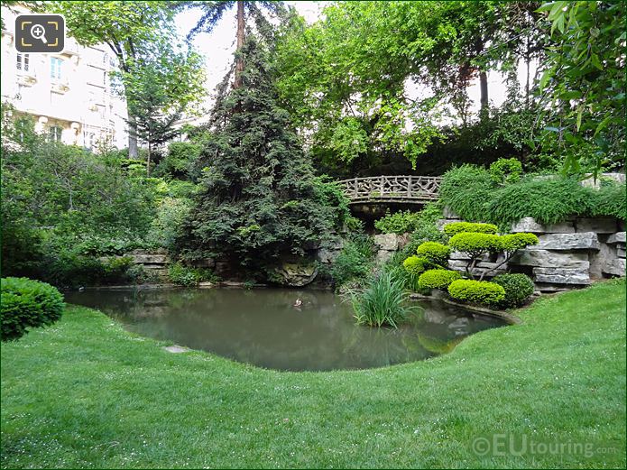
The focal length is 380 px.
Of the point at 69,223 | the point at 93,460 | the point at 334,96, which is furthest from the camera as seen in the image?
the point at 334,96

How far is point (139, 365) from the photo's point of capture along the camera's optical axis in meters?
4.09

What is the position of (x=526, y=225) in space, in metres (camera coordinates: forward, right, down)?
(8.22, 4.64, -0.22)

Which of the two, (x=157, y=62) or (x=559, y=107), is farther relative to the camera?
(x=157, y=62)

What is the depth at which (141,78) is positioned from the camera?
3455mm

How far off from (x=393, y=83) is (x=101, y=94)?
416 inches

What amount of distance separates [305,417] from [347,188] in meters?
10.9

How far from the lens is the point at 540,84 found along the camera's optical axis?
1.48 metres

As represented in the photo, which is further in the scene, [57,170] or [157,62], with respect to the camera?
[57,170]

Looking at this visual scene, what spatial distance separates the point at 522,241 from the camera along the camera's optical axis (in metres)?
7.45

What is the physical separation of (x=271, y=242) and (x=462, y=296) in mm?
5381

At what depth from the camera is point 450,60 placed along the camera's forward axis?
10.7 metres

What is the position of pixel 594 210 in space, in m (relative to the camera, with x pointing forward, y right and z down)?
(7.58, 5.65, -0.49)

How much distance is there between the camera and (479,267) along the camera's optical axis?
28.8ft

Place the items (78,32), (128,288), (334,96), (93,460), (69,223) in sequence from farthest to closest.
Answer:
(334,96), (128,288), (69,223), (78,32), (93,460)

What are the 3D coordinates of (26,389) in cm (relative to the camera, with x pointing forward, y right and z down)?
(284, -216, 116)

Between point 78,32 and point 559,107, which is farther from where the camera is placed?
point 78,32

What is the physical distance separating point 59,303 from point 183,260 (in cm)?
971

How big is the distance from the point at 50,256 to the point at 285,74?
9.22m

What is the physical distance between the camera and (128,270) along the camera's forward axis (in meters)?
10.5

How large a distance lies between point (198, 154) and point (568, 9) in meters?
11.3

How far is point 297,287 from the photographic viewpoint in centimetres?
1133

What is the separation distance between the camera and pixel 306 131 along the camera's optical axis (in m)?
14.7
